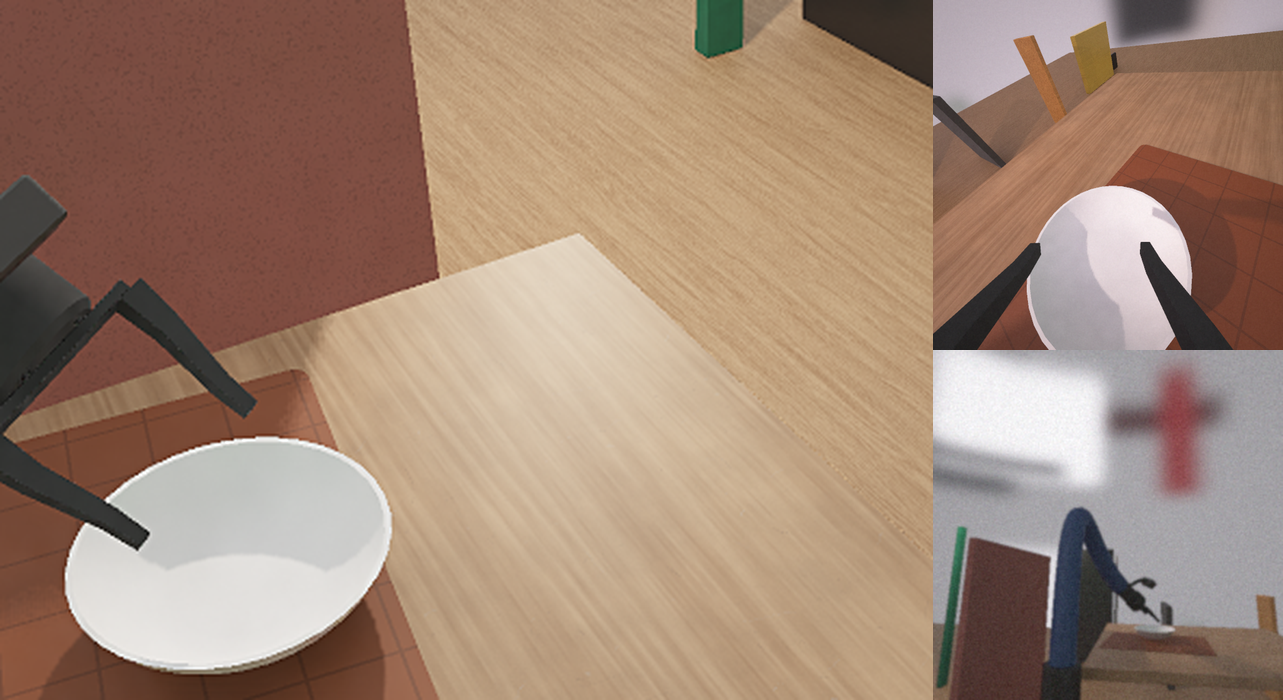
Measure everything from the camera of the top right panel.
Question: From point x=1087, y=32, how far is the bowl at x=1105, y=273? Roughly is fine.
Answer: 287 centimeters

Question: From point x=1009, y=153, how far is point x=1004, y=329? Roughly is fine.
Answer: 207 centimeters

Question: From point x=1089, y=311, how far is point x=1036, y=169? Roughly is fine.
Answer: 24 centimeters

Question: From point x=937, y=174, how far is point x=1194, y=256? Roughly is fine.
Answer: 277 centimeters

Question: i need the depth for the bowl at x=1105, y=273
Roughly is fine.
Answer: 16 centimeters

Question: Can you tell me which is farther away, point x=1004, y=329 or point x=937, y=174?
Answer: point x=937, y=174

